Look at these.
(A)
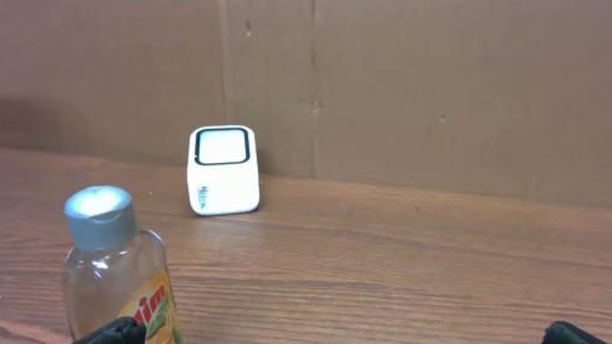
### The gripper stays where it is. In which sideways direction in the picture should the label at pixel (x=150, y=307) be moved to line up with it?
right

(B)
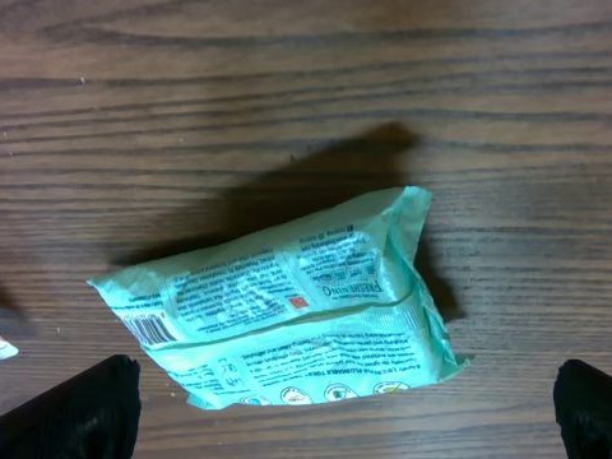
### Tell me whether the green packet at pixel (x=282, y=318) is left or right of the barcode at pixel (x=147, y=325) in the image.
right

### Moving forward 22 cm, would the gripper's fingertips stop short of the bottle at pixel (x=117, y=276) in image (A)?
No.

